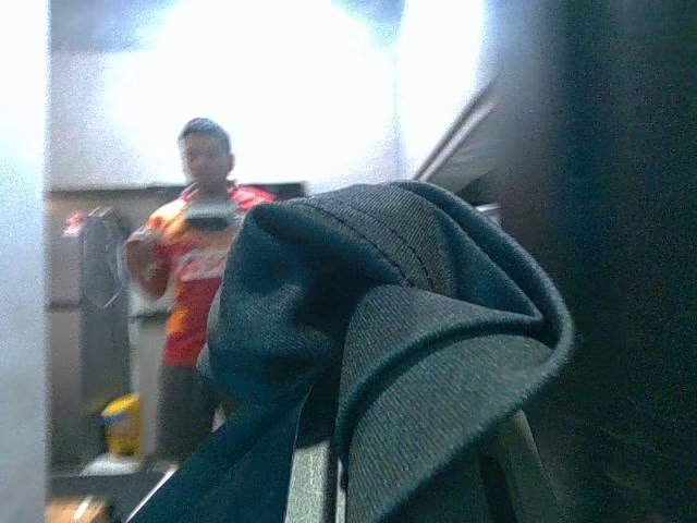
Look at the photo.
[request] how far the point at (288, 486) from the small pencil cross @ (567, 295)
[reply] I can't see the small pencil cross here.
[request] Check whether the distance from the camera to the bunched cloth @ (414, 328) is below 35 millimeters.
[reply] No.
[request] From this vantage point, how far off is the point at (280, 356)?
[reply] Roughly 80 millimeters.
